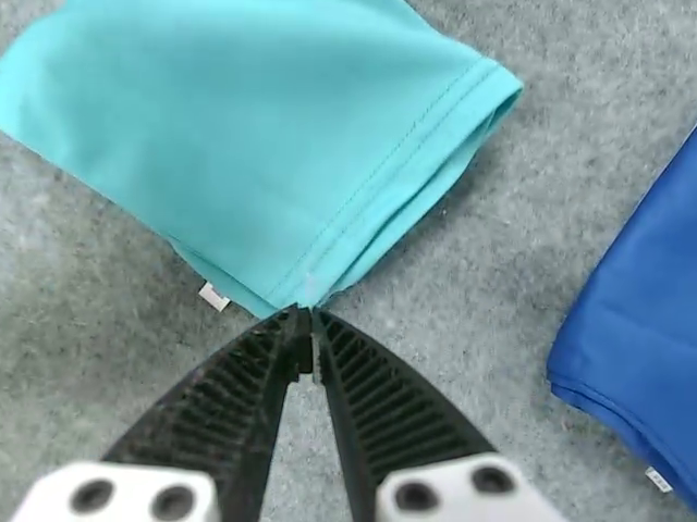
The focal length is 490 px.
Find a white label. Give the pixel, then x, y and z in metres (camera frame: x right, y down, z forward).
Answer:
(212, 295), at (-0.062, 0.019, 0.236)

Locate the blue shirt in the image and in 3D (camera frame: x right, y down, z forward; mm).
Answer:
(643,327), at (132, 32, 218)

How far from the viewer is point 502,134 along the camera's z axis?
22.3cm

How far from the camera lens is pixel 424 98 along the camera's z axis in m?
0.209

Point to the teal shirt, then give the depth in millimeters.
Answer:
[273,143], 214 millimeters

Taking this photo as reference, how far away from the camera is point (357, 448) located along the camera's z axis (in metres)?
0.088

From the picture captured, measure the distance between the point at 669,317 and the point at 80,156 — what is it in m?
0.260

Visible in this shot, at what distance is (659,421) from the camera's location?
21.9cm

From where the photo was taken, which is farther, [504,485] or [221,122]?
[221,122]

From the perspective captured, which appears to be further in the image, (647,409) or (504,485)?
(647,409)

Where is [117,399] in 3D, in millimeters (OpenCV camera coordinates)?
(-111, 71, 244)

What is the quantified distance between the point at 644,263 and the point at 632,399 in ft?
0.198

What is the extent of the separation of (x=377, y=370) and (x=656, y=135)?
0.190m

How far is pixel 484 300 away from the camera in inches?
9.14

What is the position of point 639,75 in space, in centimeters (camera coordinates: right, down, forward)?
(13.1, -7.9, 21.8)

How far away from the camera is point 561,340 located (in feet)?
0.739

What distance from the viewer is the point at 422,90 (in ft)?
0.686

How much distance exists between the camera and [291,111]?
0.694 feet

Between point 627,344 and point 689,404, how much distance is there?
3.9cm
